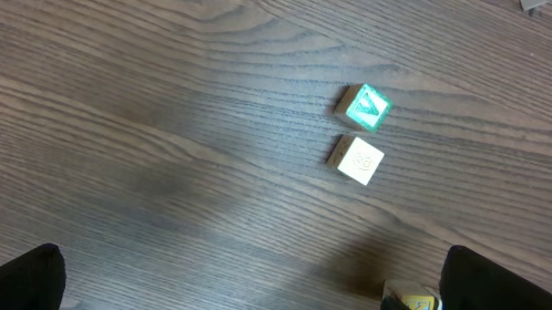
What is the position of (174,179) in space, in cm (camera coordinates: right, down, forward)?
(-8.6, 2.1, 30.1)

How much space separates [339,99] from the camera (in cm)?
31.8

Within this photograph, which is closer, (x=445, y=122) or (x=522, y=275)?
(x=445, y=122)

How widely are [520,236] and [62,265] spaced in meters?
0.402

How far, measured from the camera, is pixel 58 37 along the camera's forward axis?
0.891 feet

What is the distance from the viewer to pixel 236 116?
304 millimetres

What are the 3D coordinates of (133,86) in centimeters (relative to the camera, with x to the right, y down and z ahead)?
(-11.8, -5.6, 28.7)

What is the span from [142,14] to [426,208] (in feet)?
0.992

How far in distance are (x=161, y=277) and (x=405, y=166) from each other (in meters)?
0.237

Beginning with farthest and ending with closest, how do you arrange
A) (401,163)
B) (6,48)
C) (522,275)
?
(522,275)
(401,163)
(6,48)

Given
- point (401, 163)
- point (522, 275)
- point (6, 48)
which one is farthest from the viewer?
point (522, 275)

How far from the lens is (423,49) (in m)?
0.327

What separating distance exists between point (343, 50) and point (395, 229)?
169 mm

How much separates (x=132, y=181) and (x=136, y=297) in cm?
10.2

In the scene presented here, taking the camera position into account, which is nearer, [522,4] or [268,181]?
[268,181]

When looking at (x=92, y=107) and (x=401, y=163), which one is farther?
(x=401, y=163)

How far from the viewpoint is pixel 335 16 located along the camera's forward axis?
1.015 feet

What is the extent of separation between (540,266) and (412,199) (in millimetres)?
150

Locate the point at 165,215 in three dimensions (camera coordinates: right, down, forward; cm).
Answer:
(-9.4, 5.1, 30.3)

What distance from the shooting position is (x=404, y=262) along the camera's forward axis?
1.138ft

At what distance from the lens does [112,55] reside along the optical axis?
281 mm

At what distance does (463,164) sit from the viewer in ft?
1.135

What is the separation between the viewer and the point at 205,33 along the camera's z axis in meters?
0.292
